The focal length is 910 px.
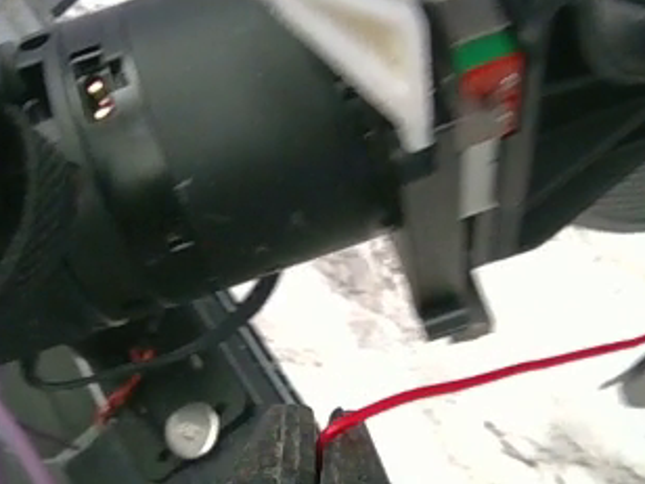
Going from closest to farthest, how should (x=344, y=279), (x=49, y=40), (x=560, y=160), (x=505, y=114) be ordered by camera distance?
1. (x=505, y=114)
2. (x=49, y=40)
3. (x=560, y=160)
4. (x=344, y=279)

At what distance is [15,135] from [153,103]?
0.074 ft

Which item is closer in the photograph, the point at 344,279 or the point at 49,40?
the point at 49,40

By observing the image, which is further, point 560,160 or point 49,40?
point 560,160

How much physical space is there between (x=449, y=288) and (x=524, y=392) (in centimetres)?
23.5

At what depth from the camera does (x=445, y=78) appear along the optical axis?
12.6 cm

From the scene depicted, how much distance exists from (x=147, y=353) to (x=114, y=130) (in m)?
0.35

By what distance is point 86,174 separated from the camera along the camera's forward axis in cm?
15.2

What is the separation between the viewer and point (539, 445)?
39.2 centimetres

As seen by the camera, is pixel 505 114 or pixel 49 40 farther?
pixel 49 40

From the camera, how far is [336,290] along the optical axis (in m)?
0.47

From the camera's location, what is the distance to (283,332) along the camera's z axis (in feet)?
1.54

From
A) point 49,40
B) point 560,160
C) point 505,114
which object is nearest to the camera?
point 505,114

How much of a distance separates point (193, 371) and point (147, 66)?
0.34 metres

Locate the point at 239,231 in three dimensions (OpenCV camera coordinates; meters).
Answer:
(-0.014, -0.002, 0.157)

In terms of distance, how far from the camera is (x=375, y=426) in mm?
429

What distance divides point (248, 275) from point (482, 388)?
26.6 cm

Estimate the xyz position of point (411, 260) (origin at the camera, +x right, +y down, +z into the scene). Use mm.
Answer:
(17, 4, 173)

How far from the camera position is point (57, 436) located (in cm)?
50.2

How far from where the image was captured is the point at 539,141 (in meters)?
0.18

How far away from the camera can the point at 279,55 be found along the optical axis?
0.494 feet

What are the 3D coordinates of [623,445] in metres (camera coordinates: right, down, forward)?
(0.128, 0.087, 0.377)

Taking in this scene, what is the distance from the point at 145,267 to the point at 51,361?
0.40m
